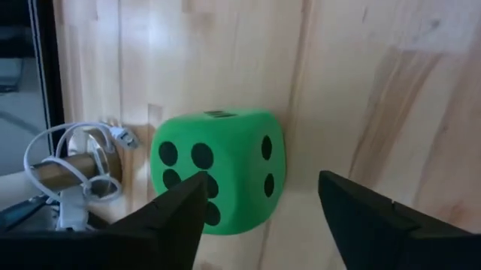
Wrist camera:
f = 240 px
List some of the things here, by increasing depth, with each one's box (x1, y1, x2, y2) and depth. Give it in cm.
green foam dice: [150, 110, 286, 235]; 14.7 cm
metal cylinder: [33, 154, 98, 192]; 28.9 cm

